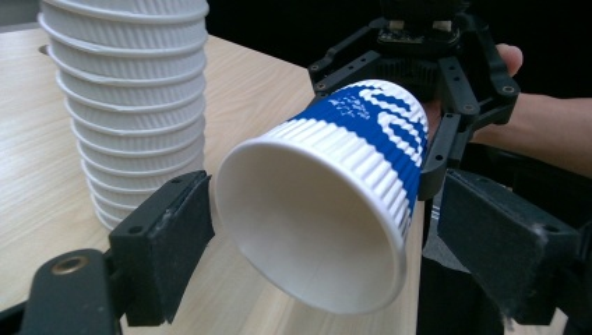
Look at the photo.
Is the gap between the camera and the spot at (267, 270) smaller than 3.8 in? Write 1 for yes and 0 for no. 0
What's the distance to the spot at (282, 243) from the camera position? Somewhere near 4.8 in.
What's the z-distance of the spot at (203, 97) from the camera? It's 7.6 in away.
depth from camera for the spot at (250, 105) Close to 16.0 in.
Checking: how far is the spot at (194, 78) from my camera right now? Around 6.8 in.
So how far away from us is the spot at (145, 152) in this picture? The spot at (145, 152) sits about 6.8 in away.
Is the spot at (300, 129) less than 2 in away from where the picture was taken? Write 1 for yes and 0 for no. 0
